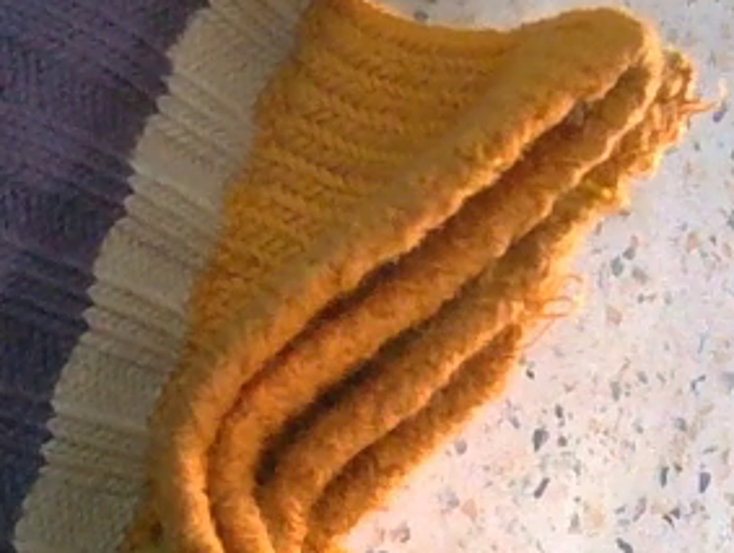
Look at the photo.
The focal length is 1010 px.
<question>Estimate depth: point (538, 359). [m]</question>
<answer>About 0.138 m</answer>
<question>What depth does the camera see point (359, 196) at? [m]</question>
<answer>About 0.091 m</answer>
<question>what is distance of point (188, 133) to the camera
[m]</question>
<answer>About 0.096 m</answer>
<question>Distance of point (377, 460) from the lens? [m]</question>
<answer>About 0.082 m</answer>
